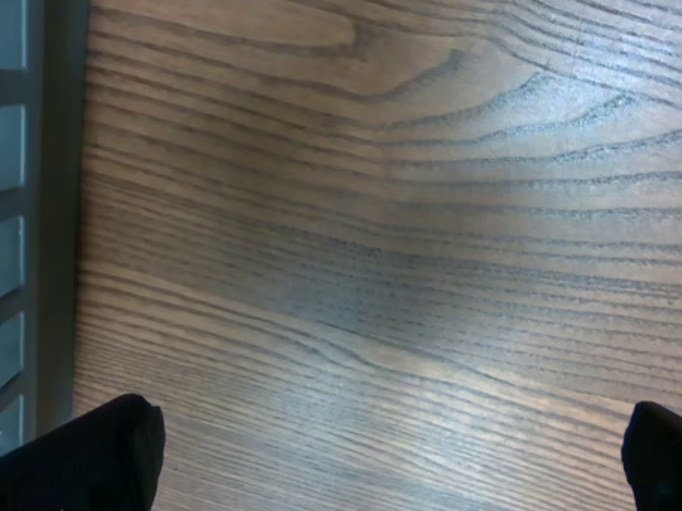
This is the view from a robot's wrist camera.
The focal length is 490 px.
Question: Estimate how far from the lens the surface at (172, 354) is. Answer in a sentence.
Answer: The camera is 23.5 cm from the surface at (172, 354).

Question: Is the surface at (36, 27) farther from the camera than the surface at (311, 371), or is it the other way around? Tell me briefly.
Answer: Probably the surface at (311, 371).

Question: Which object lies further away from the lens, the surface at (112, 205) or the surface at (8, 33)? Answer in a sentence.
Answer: The surface at (112, 205) is further away.

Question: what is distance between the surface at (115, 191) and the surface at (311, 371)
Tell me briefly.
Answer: Close to 11.4 cm.

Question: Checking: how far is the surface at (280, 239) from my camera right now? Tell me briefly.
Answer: Maybe 20.6 cm.

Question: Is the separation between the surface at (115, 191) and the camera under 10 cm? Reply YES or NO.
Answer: NO.

